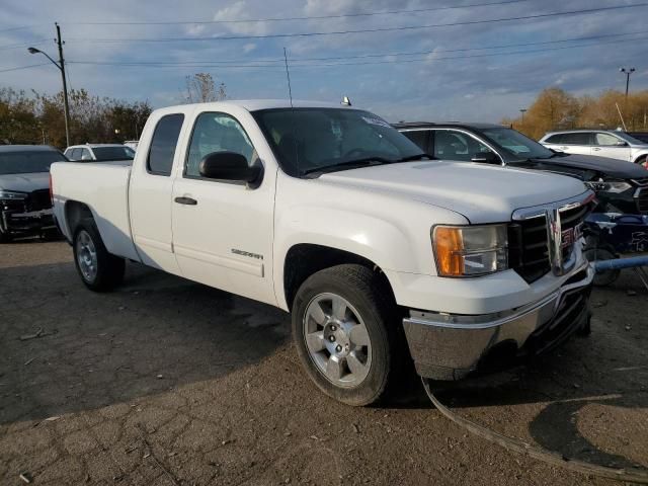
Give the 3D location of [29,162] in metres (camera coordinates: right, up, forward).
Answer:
(-5.89, 1.61, 10.73)

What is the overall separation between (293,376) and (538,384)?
5.36 feet

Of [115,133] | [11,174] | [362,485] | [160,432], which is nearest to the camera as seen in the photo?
[362,485]

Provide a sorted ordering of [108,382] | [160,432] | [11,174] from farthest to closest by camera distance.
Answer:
[11,174], [108,382], [160,432]

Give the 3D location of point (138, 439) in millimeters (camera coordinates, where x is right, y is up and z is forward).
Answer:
(-1044, -1106, 3012)

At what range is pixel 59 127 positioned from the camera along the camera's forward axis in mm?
42531

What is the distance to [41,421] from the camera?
3.24 m

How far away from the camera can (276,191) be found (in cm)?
354

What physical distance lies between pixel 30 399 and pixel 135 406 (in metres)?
0.74

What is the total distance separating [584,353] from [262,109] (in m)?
2.98

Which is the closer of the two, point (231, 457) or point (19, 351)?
point (231, 457)

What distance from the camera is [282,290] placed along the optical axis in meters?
3.61

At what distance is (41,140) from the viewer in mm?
42688

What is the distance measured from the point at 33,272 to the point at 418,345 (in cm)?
608

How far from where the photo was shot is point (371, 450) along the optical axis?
2.85 metres

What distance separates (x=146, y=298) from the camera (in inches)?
225

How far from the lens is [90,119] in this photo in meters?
42.7

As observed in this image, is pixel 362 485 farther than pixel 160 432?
No

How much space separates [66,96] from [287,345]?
3167 cm

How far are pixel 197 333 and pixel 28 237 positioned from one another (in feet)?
25.0

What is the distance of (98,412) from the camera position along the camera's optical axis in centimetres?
333

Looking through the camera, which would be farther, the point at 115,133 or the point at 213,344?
the point at 115,133

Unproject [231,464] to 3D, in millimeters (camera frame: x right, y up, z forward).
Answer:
(-479, -1143, 2770)
